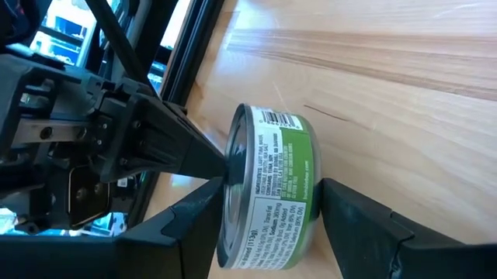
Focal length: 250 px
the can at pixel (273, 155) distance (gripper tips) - 0.7 inches.
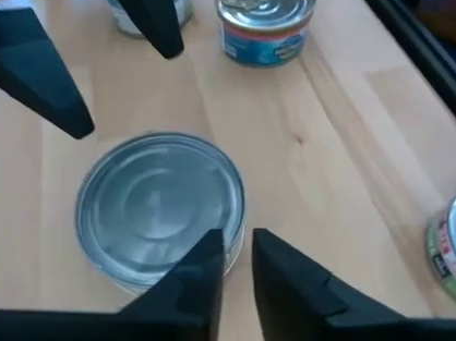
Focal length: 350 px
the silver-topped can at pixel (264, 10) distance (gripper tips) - 9.4 inches.
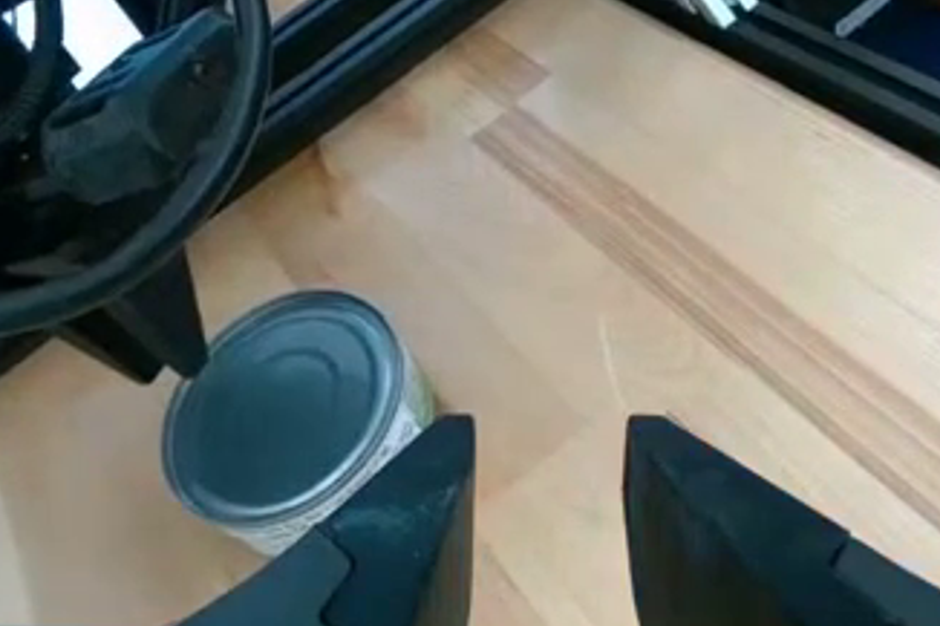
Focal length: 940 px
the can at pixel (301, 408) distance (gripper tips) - 7.6 inches.
